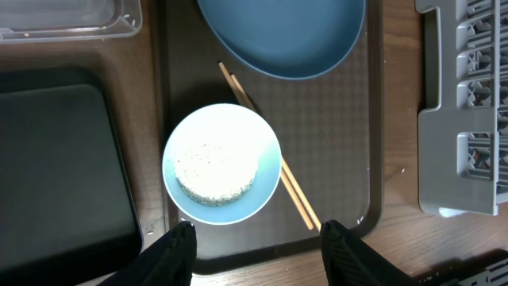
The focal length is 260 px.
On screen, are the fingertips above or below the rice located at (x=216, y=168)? below
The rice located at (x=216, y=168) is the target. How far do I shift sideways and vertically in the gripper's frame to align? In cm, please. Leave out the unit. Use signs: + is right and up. -4.4, -7.9
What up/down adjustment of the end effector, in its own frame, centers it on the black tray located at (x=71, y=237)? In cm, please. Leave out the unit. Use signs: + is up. -12.2
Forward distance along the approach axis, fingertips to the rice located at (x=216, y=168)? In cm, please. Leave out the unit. 17.6
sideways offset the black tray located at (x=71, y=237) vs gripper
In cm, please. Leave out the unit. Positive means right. -18.1
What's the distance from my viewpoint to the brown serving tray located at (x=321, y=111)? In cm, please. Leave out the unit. 34.5
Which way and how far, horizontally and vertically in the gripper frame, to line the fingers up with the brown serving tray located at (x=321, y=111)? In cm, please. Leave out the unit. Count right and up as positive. 8.8, -4.1
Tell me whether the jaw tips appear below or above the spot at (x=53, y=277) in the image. above
